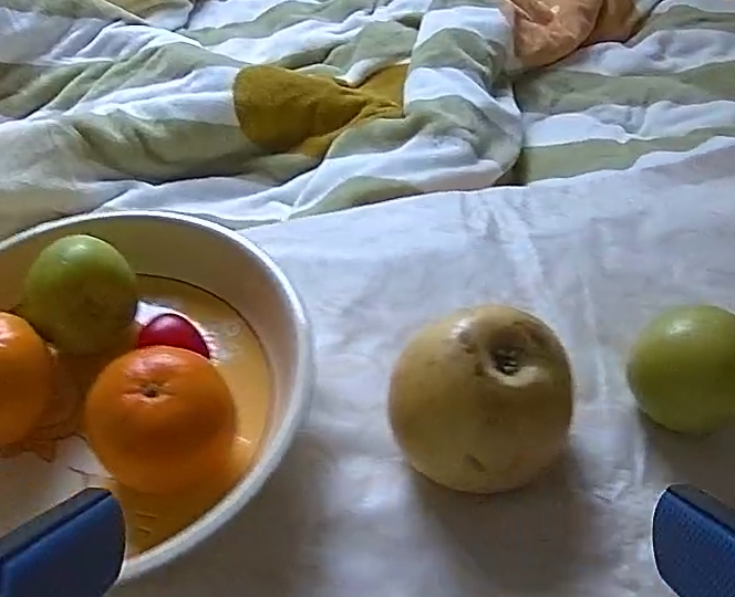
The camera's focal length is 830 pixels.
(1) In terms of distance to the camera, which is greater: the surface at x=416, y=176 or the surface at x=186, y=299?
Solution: the surface at x=416, y=176
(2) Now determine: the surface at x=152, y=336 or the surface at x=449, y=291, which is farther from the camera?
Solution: the surface at x=449, y=291
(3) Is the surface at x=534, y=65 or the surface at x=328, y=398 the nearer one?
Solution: the surface at x=328, y=398
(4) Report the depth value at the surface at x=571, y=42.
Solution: 0.883 m
